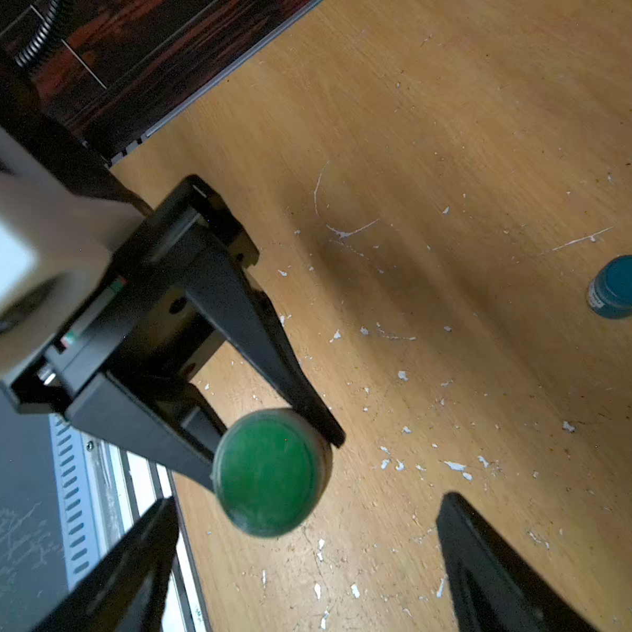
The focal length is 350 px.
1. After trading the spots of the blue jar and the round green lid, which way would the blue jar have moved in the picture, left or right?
Left
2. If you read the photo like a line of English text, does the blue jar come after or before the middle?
After
